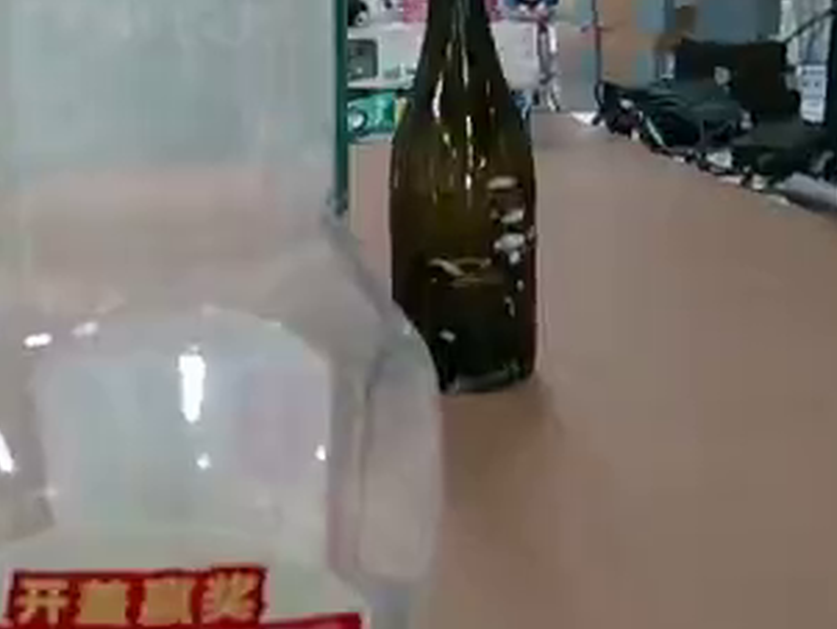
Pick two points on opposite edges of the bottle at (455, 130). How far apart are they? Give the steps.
Actual size ≈ 7.3 cm
Endpoints: (399, 130), (526, 130)
Size in the image = 526 - 399 = 127 px
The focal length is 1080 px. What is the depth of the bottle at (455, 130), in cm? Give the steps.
Depth = focal length · actual size / size in the image = 1080 · 7.3 / 127 = 62.1 cm
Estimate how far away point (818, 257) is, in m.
0.855
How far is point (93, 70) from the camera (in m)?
0.104
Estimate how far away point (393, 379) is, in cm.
11.0
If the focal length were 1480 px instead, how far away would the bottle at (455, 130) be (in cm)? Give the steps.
Depth = focal length · actual size / size in the image = 1480 · 7.3 / 127 = 85.1 cm
